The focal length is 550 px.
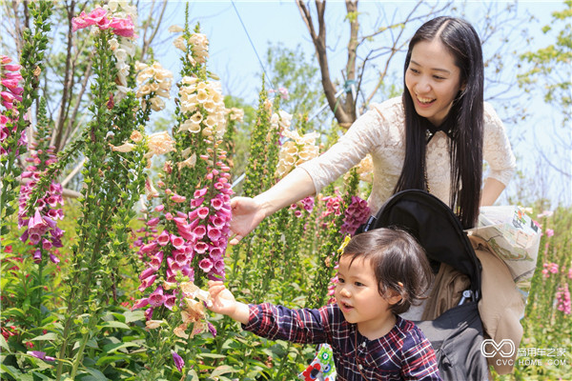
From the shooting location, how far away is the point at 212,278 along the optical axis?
93.6 inches

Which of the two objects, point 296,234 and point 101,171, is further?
point 296,234

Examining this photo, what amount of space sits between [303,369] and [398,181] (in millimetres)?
1167

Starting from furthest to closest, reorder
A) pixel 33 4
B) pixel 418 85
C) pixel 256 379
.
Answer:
pixel 256 379, pixel 418 85, pixel 33 4

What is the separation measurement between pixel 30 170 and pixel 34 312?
0.73 meters

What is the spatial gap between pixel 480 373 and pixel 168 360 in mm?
1329

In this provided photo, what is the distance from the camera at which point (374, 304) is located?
2146 millimetres

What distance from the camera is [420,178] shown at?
2850 mm

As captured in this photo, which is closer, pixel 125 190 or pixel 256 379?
pixel 125 190

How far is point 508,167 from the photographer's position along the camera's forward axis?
3240mm

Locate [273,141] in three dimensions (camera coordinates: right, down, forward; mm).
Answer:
(-83, -316, 3527)

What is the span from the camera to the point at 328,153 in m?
2.78

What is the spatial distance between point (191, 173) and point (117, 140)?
1.15ft

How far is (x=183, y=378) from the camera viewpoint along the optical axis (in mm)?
2139

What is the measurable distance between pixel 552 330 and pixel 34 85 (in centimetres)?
627

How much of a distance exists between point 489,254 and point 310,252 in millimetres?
3089

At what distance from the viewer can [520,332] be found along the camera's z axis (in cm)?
241

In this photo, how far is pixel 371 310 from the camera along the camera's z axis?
7.06ft

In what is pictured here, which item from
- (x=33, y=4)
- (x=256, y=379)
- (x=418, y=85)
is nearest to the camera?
(x=33, y=4)

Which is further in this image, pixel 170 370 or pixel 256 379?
pixel 256 379

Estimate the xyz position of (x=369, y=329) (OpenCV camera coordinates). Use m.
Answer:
(0.35, 0.57, 2.27)

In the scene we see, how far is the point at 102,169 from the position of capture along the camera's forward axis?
2.31 m

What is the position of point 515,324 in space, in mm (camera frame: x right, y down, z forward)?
(1005, 587, 2402)
